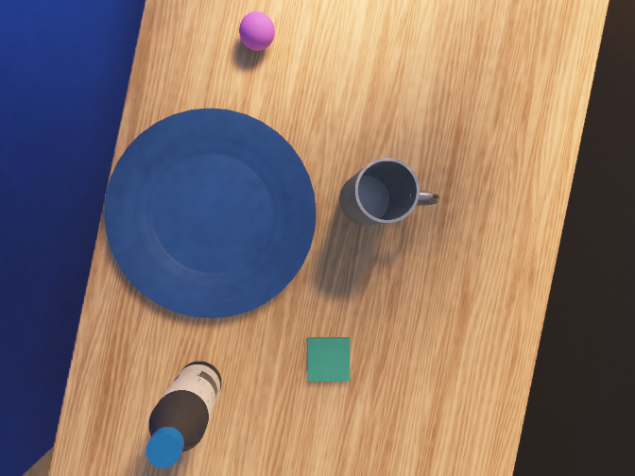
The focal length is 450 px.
Is it the case that the tile @ (328, 359) is closer to the camera than the bottle @ (182, 413)? (yes/no)
no
Is it the case that the surface at (42, 59) is closer to the camera than the plate @ (210, 212)? (yes/no)
no
I need the actual distance from the tile @ (328, 359) to the bottle @ (182, 413), not the on-screen one. In centimetres, please.
Close to 20.2 cm.
If I'm looking through this camera, how far away is the surface at (162, 148) (centimetres)?
Looks like 53.5 cm.
